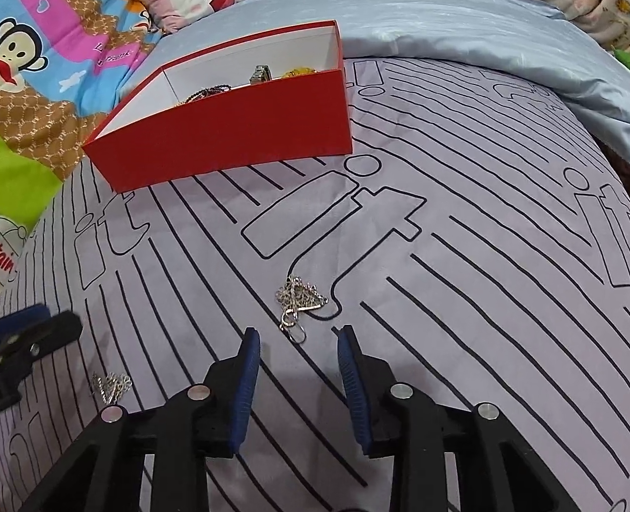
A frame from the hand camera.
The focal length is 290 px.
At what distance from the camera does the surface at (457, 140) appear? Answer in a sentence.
The surface at (457, 140) has a depth from the camera of 19.2 centimetres.
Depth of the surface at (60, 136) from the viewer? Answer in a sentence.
The camera is separated from the surface at (60, 136) by 33.7 centimetres.
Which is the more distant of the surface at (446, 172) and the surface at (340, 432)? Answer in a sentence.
Comparing the surface at (340, 432) and the surface at (446, 172), the more distant object is the surface at (446, 172).
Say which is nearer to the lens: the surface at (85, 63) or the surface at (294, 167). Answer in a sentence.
Of the two, the surface at (85, 63) and the surface at (294, 167), the one nearest the camera is the surface at (294, 167).
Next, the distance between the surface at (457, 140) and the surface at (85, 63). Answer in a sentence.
Going straight from the surface at (457, 140) to the surface at (85, 63) covers 68.1 centimetres.
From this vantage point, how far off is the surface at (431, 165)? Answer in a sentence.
The estimated depth of the surface at (431, 165) from the camera is 18.2 centimetres.
